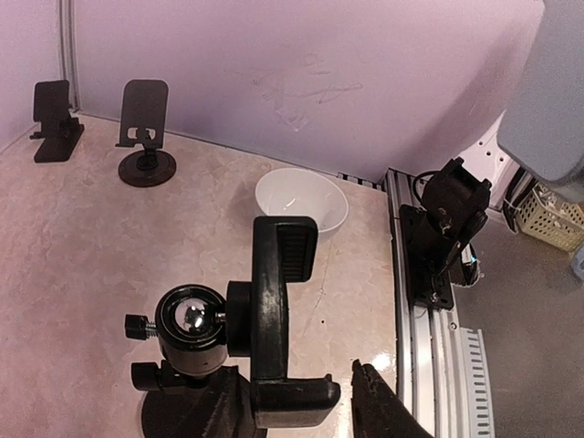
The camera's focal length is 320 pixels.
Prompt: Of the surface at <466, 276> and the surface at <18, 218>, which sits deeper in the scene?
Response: The surface at <466, 276>.

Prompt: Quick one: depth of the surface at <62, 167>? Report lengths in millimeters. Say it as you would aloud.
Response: Four hundred twenty-eight millimetres.

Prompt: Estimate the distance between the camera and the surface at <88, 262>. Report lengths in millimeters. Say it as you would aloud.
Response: Three hundred twenty-eight millimetres.

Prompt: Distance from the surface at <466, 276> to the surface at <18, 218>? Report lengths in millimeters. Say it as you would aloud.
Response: Six hundred sixty-nine millimetres.

